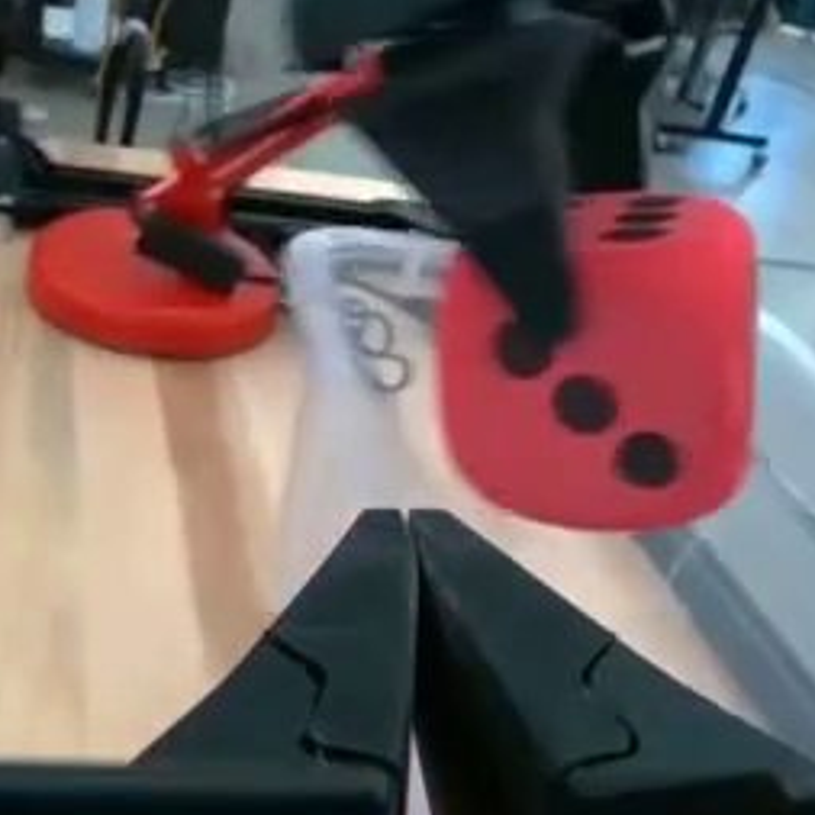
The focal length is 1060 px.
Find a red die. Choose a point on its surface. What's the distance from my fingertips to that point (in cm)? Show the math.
Where the fingertips would meet: pixel (411, 550), depth ~ 10.9 cm
Red die: pixel (597, 430), depth ~ 27.3 cm
Forward = object depth - fingertip depth = 27.3 - 10.9 = 16.4 cm
Right of the fingertips ~ 6.4 cm
Down from the fingertips ~ -0.3 cm
Distance = sqrt(forward**2 + right**2 + down**2) = sqrt(16.4**2 + 6.4**2 + (-0.3)**2) = 17.6 cm
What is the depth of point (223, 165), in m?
0.58
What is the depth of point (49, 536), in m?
0.43
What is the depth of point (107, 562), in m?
0.42
